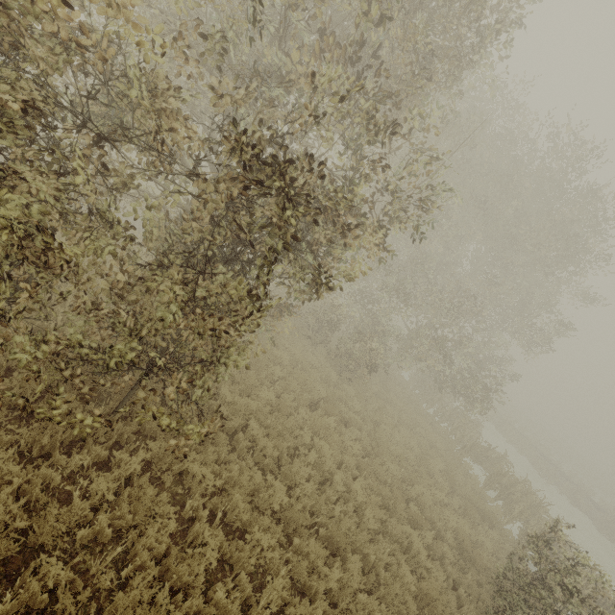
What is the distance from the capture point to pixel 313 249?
499 centimetres

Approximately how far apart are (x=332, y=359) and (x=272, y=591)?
10375mm

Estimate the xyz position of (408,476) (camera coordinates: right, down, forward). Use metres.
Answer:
(3.50, 5.81, 10.60)

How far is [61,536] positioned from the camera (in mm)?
4008

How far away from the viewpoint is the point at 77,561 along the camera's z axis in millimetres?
3920

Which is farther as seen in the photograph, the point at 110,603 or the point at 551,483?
the point at 551,483

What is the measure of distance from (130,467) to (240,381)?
3859mm

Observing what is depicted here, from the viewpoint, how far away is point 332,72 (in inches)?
167

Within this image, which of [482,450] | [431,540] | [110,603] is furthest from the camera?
[482,450]

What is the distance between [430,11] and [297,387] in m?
10.2

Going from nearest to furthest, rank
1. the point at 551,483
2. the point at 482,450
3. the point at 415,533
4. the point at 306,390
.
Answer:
the point at 415,533 < the point at 306,390 < the point at 482,450 < the point at 551,483

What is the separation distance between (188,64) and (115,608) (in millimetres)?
6627

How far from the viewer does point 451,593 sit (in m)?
7.30

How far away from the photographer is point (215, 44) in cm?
371

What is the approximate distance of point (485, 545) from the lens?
9906 millimetres

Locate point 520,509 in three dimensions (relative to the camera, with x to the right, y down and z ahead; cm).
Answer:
(885, 841, 1279)

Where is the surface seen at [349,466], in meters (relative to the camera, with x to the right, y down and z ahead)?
(1.23, 4.66, 9.02)

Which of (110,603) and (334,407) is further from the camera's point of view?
(334,407)

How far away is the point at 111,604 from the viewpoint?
3.64 m

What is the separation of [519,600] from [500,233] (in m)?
14.1

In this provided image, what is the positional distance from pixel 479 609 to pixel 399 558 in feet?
9.05

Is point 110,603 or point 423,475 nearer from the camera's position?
point 110,603

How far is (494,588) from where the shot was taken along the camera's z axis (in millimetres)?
8703
